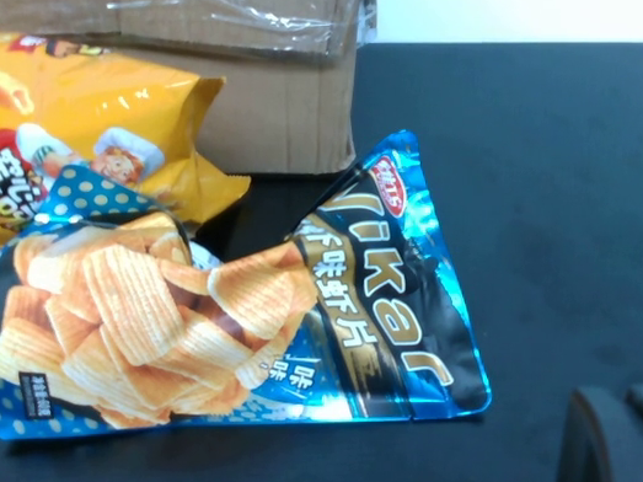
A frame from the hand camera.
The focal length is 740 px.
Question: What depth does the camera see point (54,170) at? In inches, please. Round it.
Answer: 14 in

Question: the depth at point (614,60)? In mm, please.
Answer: 646 mm

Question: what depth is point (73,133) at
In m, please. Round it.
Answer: 0.35 m

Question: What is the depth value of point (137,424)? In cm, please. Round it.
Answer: 33 cm

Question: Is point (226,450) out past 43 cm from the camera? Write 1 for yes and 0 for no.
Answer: 0

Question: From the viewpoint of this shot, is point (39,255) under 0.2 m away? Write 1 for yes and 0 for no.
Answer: 0

